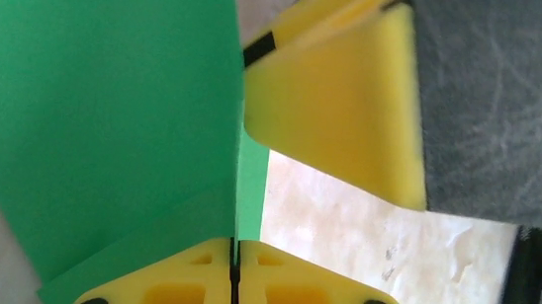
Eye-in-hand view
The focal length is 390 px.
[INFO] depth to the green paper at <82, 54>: 11.1 cm
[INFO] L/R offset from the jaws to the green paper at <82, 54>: Left 4.4 cm
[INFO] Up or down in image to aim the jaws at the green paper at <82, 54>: Up
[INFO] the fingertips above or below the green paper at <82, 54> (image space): Below
